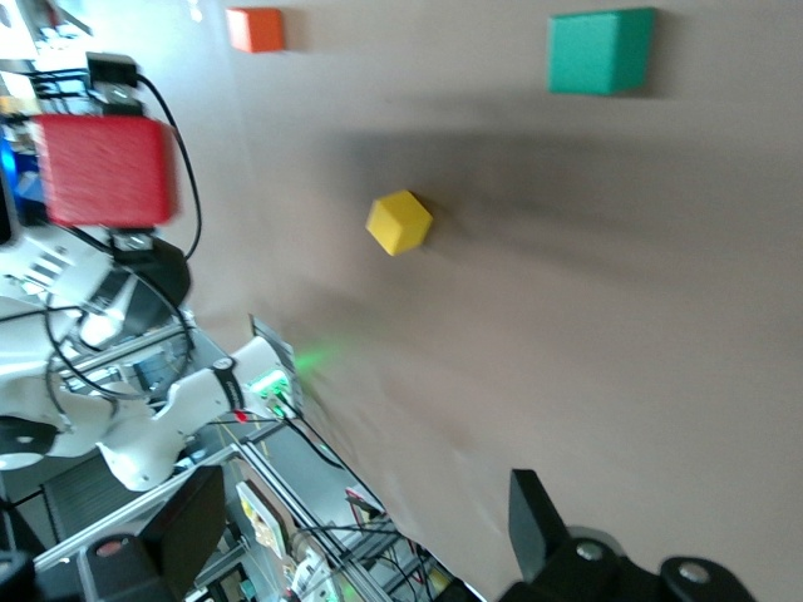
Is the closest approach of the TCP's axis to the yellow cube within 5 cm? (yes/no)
no
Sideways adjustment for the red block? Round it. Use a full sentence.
The left/right displacement of the red block relative to the tool tip is 12 cm left.
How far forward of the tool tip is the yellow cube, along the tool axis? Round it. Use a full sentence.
The approach depth from the fingertips to the yellow cube is about 38 cm.
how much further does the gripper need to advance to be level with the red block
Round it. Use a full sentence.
In the gripper's forward direction, the gap from the tips to the red block measures 7 cm.
